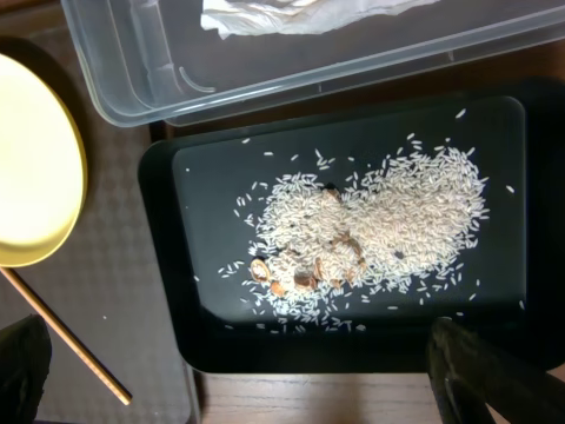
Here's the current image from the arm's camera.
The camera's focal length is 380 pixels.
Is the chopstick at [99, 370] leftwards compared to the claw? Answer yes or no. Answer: yes
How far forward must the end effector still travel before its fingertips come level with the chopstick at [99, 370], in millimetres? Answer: Close to 205 mm.
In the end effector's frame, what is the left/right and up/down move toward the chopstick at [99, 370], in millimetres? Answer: Go 134 mm left and 230 mm down.
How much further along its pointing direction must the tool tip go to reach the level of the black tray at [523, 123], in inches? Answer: 7.0 in or so.
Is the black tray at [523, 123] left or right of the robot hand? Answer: From what I can see, right.
